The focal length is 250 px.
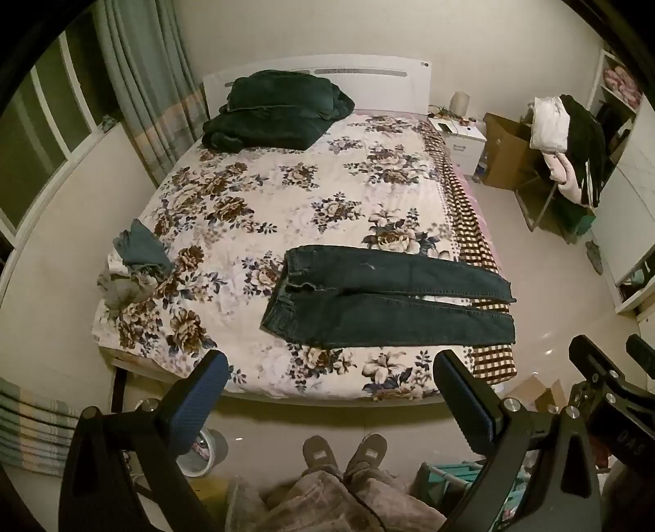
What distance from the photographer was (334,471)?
0.745 m

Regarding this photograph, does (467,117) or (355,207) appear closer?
(355,207)

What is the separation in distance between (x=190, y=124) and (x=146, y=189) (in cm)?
68.5

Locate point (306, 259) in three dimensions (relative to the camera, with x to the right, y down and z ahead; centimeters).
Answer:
(-8.0, -5.7, 84.2)

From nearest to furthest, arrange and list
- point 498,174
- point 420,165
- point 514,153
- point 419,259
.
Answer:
point 419,259
point 420,165
point 514,153
point 498,174

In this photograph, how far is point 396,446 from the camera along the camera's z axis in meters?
0.902

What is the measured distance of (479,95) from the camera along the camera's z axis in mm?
1411

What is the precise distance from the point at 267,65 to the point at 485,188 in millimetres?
2081

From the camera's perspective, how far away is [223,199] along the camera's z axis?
41.61 inches

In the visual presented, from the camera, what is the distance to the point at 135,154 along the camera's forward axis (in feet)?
3.652

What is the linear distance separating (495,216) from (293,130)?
5.298 feet

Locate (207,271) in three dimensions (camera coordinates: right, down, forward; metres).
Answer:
(-0.455, -0.018, 0.850)

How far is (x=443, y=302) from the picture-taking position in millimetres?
761

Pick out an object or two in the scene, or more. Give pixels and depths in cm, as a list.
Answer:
- bed (286, 195): 105.1 cm
- dark green blanket (278, 109): 125.1 cm

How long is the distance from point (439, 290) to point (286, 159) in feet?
3.255

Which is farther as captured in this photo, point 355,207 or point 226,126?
point 226,126

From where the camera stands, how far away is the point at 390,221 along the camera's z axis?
94.8 cm

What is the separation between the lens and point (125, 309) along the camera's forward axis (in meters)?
0.752
